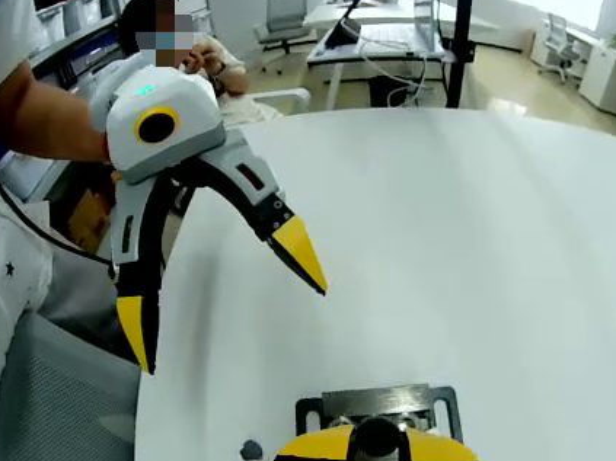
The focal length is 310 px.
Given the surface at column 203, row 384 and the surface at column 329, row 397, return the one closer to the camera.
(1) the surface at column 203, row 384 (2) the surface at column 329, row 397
2

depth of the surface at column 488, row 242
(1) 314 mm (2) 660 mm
1

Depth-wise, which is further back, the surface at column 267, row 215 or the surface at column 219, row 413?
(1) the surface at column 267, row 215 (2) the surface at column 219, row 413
2

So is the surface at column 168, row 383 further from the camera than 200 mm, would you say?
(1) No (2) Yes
2

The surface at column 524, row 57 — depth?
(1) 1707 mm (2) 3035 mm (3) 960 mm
2

